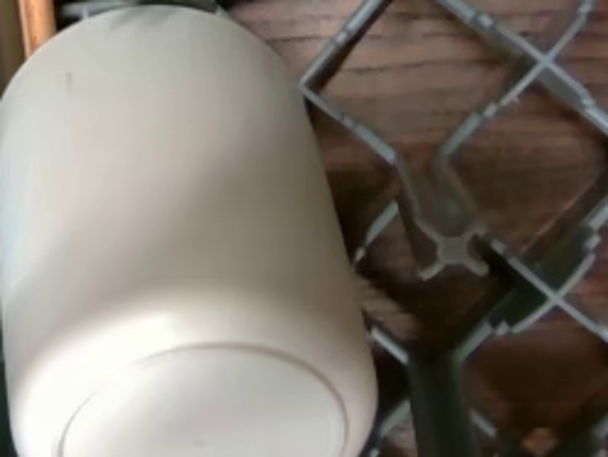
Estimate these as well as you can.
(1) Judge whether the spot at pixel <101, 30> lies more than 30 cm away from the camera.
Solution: Nope.
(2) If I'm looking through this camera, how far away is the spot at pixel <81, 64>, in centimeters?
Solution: 14.8 cm.
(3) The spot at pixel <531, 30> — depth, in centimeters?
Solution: 20.5 cm.
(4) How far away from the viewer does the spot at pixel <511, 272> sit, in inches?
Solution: 8.2 in.
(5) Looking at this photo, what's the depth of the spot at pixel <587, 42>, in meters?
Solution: 0.208 m.
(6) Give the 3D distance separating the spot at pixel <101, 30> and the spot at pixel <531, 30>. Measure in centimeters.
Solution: 10.8 cm.
